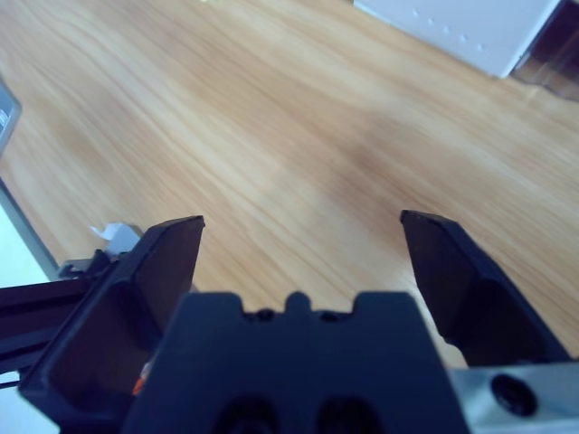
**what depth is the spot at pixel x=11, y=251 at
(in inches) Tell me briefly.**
The spot at pixel x=11, y=251 is at a depth of 13 inches.

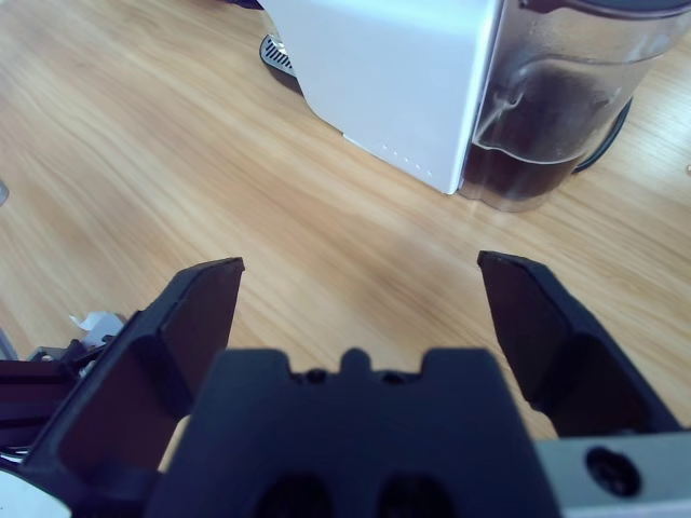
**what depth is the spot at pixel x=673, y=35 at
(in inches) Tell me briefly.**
The spot at pixel x=673, y=35 is at a depth of 5 inches.

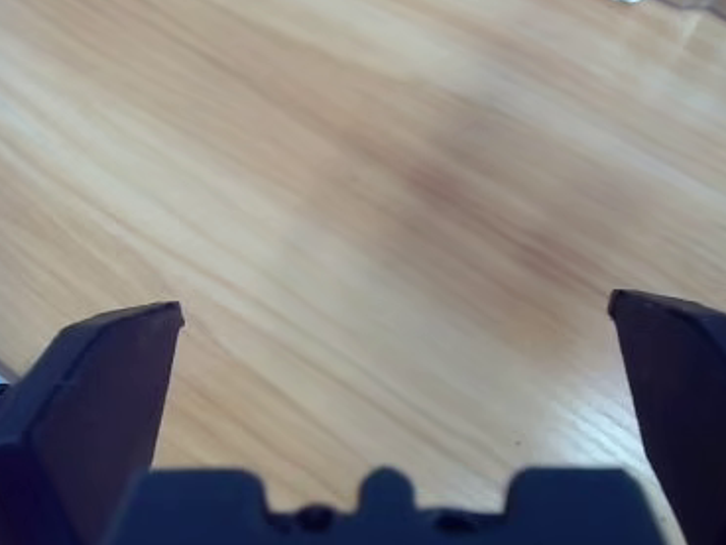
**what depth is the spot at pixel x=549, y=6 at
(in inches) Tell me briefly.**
The spot at pixel x=549, y=6 is at a depth of 9 inches.

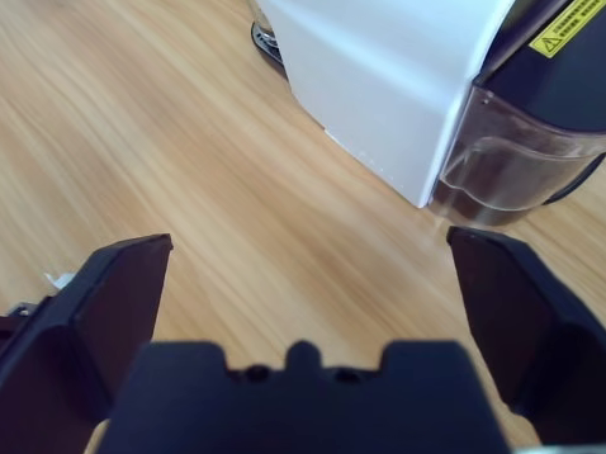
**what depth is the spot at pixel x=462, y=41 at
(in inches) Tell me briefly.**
The spot at pixel x=462, y=41 is at a depth of 7 inches.

